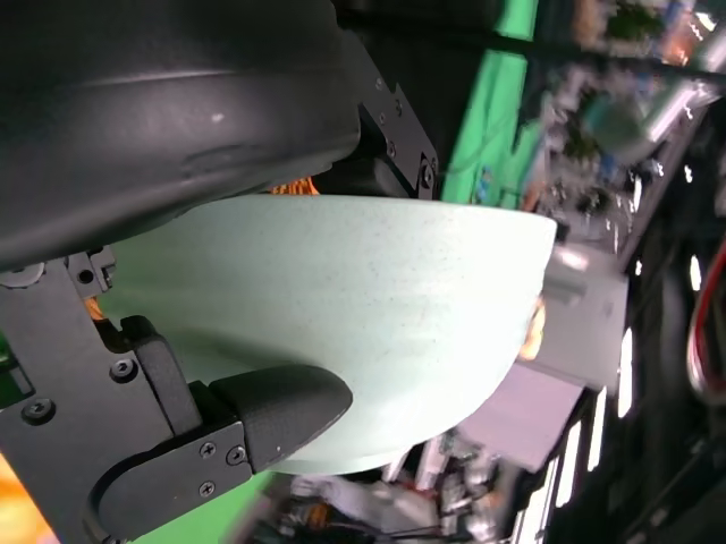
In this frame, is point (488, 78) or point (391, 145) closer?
point (391, 145)

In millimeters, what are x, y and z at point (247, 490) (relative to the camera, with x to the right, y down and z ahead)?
(-168, 297, 604)

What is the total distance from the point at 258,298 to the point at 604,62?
27.24 inches

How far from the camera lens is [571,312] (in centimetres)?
145.7

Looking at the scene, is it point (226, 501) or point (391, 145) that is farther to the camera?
point (226, 501)

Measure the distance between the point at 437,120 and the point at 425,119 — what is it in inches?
0.83

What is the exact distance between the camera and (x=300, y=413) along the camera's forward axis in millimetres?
84

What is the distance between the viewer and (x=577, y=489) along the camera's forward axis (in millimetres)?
4536

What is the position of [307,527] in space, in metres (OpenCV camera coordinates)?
(-0.381, 1.551, 2.688)

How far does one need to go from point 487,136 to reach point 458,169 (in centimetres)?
13.9

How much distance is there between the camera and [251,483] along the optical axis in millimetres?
607

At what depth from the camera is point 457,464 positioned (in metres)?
2.757

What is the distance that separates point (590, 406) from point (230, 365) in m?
5.381

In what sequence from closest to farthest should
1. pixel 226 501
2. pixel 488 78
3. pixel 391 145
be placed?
pixel 391 145
pixel 226 501
pixel 488 78

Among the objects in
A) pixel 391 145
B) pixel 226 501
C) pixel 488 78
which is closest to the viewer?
pixel 391 145

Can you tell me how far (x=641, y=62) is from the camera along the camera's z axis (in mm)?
601

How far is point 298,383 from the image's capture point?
0.087 metres

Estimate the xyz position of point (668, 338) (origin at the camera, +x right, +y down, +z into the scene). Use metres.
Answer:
(2.826, 0.617, 4.170)

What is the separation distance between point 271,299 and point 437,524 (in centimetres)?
294.0

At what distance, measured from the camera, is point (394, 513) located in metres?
2.638

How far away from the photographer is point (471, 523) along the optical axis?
251.4cm

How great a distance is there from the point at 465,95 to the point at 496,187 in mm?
447
